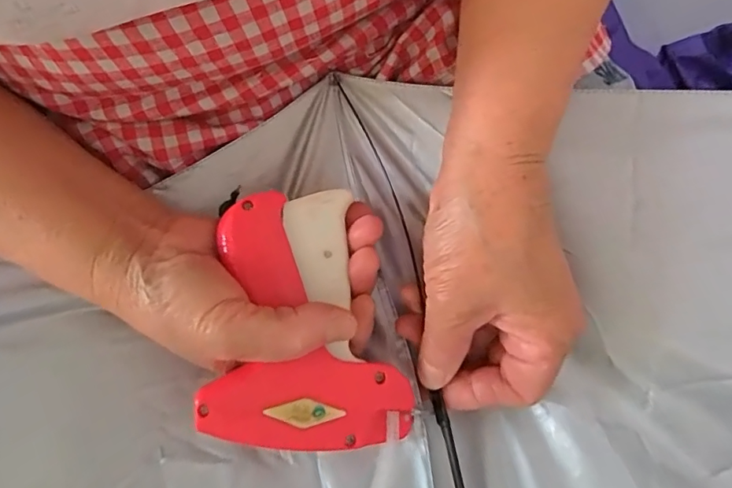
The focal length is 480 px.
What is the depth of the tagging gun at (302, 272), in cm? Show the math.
Edge pixels: (311, 194), (311, 451)
Real size ~ 12.5 cm
Size in pixels = 451 - 194 = 257 px
Distance = focal length * real size / size in pixels = 480 * 12.5 / 257 = 23.3 cm
